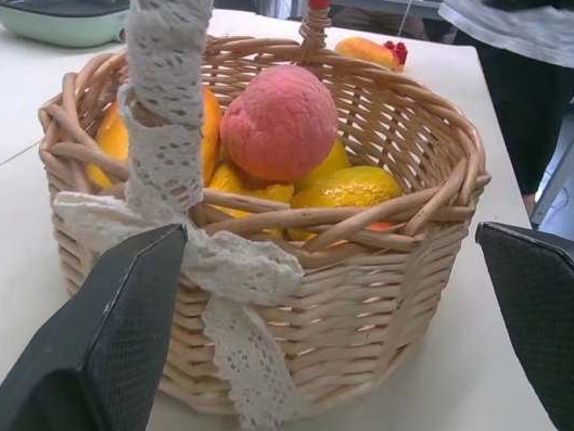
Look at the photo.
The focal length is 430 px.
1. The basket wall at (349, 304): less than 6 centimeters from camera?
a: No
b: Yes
a
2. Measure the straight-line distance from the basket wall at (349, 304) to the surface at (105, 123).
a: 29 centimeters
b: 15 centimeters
b
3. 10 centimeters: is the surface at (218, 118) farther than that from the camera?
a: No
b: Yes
b
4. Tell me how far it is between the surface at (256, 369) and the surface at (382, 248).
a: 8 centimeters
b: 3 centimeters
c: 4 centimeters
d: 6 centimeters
d
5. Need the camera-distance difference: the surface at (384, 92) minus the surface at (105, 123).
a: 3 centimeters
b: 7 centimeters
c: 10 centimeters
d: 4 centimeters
d
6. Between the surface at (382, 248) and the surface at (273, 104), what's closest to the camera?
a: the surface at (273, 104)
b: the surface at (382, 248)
b
